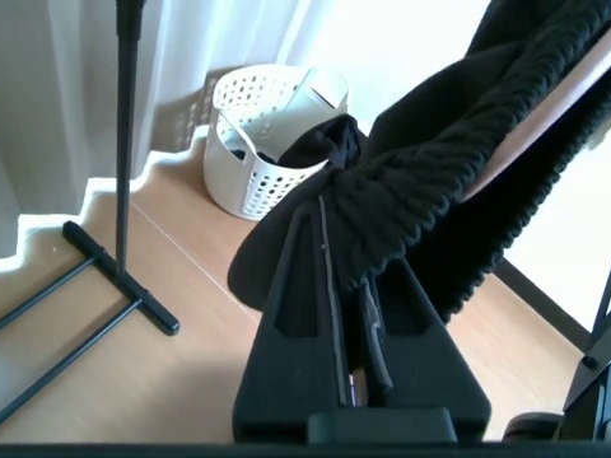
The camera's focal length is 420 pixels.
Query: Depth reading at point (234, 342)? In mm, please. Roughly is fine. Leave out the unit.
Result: 1112
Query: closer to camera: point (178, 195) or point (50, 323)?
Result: point (50, 323)
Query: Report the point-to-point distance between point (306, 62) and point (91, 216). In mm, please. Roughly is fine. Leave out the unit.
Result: 975
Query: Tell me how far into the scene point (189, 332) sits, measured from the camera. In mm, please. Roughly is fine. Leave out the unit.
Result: 1084
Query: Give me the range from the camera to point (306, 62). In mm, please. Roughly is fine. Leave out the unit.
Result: 1615
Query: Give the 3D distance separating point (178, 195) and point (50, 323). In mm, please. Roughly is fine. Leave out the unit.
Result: 503
